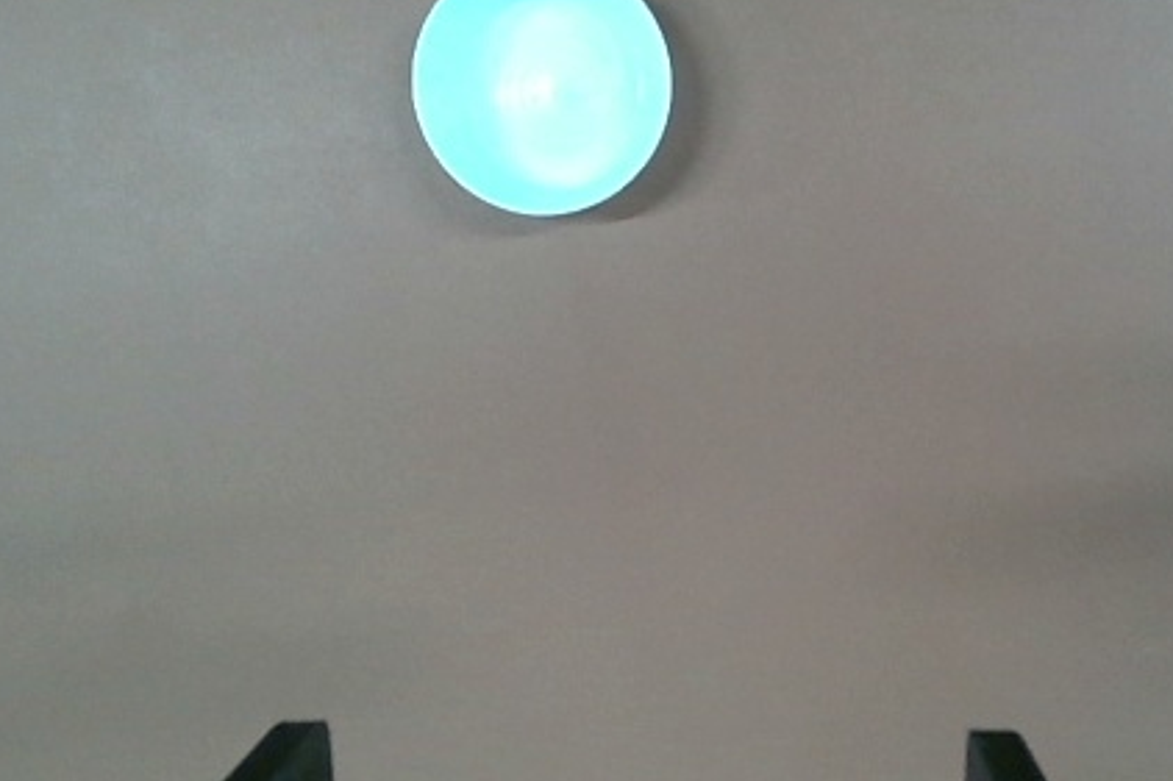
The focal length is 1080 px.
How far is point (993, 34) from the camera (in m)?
0.533
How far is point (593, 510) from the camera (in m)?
0.575
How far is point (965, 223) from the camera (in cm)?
54.8
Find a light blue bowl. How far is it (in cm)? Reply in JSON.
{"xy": [540, 54], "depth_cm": 52.6}
